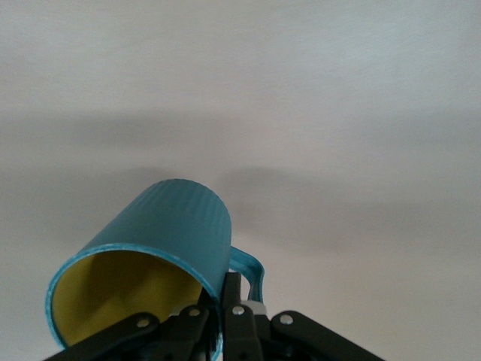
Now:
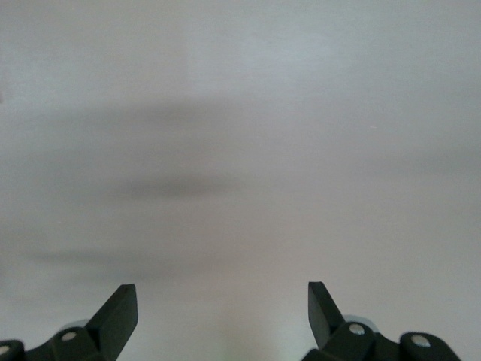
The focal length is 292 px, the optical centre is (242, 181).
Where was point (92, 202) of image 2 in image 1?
[254, 163]
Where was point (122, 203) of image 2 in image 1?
[303, 169]
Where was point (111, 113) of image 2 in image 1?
[327, 12]
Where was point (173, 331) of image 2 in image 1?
out of view
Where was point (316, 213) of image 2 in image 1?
out of view
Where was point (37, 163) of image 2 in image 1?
[183, 90]
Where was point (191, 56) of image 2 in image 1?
out of view
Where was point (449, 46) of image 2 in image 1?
out of view
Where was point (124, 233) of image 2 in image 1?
[291, 218]
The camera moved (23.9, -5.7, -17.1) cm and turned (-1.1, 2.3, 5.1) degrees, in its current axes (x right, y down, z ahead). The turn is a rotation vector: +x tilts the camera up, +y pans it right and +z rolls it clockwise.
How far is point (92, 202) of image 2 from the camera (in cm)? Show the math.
Match in image 1: (254, 163)
Lens distortion: small
Corrected for the turn = (254, 163) rotated by (1.1, -2.3, -5.1) degrees = (240, 157)
Shift in x = 240 - 92 = 148 px
Pixels from centre = 240 - 242 = -2 px
Depth = (focal length · move right - pixels from centre · move ahead) / shift = (292 · 23.9 - (-2) · (-17.1)) / 148 = (6978.8 - 34.2) / 148 = 6944.6 / 148 = 46.9 cm
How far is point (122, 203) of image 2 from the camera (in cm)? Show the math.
Match in image 1: (303, 169)
Lens distortion: small
Corrected for the turn = (303, 169) rotated by (1.1, -2.3, -5.1) degrees = (289, 159)
Shift in x = 289 - 122 = 167 px
Pixels from centre = 289 - 242 = 47 px
Depth = (focal length · move right - pixels from centre · move ahead) / shift = (292 · 23.9 - 47 · (-17.1)) / 167 = (6978.8 - (-803.7)) / 167 = 7782.5 / 167 = 46.6 cm
